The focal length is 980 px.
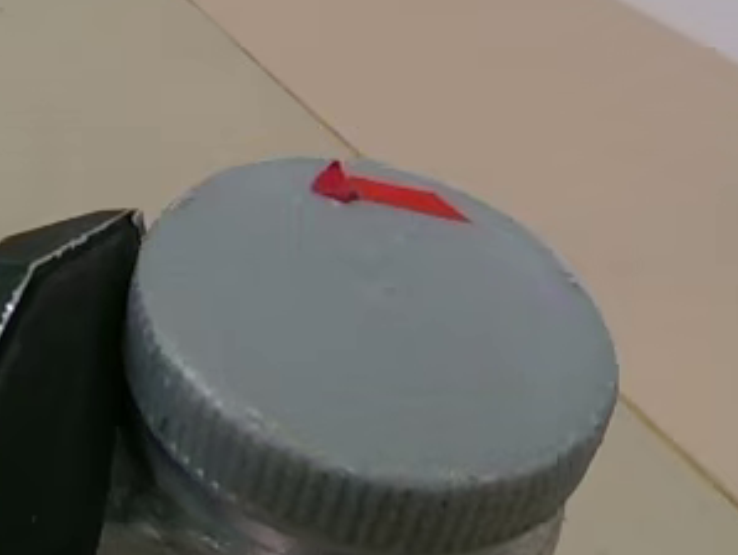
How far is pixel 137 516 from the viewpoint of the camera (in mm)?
87

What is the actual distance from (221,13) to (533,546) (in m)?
0.58

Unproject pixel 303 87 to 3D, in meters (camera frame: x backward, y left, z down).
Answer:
(-0.556, 0.038, -0.110)

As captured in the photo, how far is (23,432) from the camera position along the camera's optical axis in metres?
0.07

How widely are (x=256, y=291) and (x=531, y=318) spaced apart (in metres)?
0.03

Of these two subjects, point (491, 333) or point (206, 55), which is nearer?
point (491, 333)

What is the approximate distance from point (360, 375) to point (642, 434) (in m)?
0.30

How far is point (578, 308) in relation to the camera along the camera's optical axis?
95mm

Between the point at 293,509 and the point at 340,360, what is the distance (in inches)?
0.50

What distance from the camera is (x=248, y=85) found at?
54.2 centimetres

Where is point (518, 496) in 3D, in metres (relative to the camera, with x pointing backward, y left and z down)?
(-0.077, -0.011, 0.016)

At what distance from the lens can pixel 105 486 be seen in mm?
86

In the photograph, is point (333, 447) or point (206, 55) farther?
point (206, 55)

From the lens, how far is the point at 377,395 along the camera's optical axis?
7.9 centimetres

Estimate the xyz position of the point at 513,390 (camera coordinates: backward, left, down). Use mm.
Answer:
(-83, -12, 9)

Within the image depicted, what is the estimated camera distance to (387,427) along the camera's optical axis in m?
0.08

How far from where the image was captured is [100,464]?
3.34 inches

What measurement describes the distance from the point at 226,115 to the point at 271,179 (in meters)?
0.42

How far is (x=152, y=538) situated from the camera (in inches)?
3.40

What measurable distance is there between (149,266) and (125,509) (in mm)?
22
